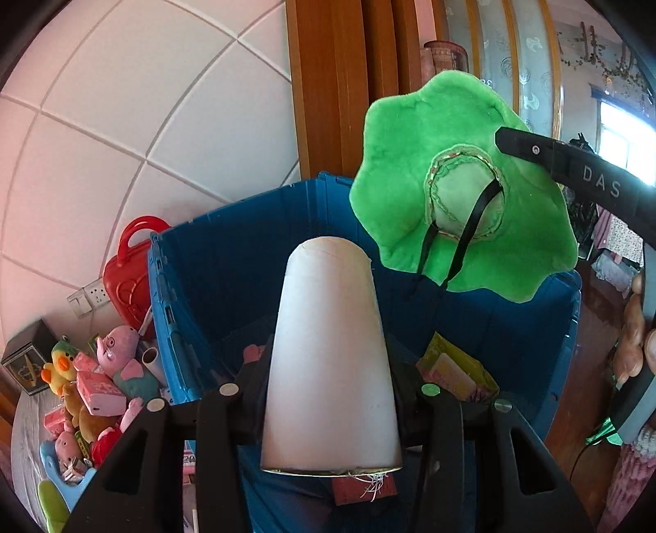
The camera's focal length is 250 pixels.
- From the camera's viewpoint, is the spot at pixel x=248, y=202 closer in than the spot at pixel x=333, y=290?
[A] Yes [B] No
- [B]
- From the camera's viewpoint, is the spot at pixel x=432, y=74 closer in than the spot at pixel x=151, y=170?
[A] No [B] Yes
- [A]
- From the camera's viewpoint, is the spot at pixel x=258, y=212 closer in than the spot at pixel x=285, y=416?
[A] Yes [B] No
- [B]
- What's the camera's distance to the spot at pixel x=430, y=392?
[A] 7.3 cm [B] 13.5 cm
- [A]
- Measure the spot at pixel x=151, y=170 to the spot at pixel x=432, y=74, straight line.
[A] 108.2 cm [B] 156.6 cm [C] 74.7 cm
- [A]
